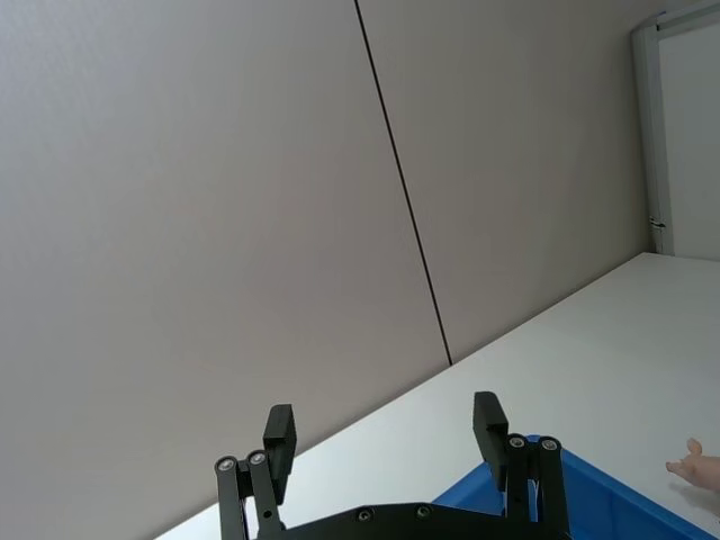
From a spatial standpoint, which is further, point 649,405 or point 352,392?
point 352,392

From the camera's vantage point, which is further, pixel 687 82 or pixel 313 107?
pixel 687 82

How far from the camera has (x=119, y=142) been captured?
406 millimetres

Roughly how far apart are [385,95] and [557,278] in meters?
0.39

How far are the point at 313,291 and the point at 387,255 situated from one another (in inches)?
4.07

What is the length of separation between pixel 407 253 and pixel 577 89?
1.174 ft

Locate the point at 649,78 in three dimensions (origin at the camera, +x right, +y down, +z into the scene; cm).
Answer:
(42.5, -27.4, 64.8)

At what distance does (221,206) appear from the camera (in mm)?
454

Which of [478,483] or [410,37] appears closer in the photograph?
[478,483]

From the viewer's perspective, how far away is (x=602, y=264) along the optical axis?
0.72 m

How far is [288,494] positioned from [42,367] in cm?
27.1

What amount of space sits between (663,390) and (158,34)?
608mm

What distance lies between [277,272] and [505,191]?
13.18 inches

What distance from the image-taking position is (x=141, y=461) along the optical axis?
1.507 ft

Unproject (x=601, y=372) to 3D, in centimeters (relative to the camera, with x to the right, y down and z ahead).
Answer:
(27.5, 12.6, 50.6)

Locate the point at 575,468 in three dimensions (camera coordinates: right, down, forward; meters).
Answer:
(0.154, 0.148, 0.318)

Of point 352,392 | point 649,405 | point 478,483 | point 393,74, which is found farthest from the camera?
point 352,392

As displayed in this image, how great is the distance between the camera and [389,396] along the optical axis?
22.90 inches

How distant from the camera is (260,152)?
0.46 metres

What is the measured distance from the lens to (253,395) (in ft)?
1.65

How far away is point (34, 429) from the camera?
41.3 cm

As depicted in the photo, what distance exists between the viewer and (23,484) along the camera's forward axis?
416 millimetres

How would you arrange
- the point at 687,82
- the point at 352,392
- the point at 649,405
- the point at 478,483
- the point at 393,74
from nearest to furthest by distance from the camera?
1. the point at 478,483
2. the point at 649,405
3. the point at 393,74
4. the point at 352,392
5. the point at 687,82
